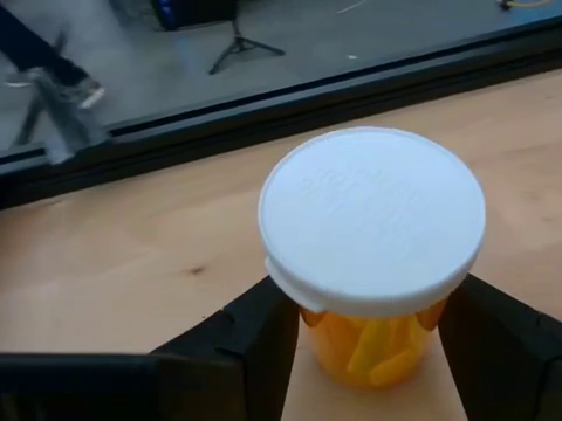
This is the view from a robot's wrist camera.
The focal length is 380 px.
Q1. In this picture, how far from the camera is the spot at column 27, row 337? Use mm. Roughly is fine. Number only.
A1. 152

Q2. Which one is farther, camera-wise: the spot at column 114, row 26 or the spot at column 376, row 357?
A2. spot at column 114, row 26

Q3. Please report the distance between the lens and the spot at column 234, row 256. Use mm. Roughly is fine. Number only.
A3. 158

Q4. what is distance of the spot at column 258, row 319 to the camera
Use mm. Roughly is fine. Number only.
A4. 72

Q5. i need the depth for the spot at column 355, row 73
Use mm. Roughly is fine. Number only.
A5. 201

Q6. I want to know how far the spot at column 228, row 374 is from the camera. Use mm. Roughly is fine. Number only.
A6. 55

